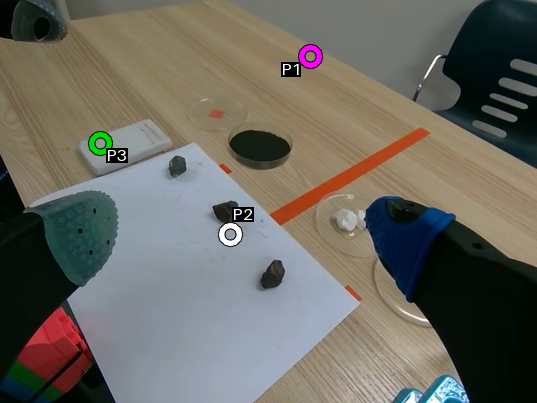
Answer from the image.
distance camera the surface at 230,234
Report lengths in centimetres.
35.8
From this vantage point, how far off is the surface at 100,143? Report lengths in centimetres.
41.3
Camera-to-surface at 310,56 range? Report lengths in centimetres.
68.5
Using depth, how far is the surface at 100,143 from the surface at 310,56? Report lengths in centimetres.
46.4
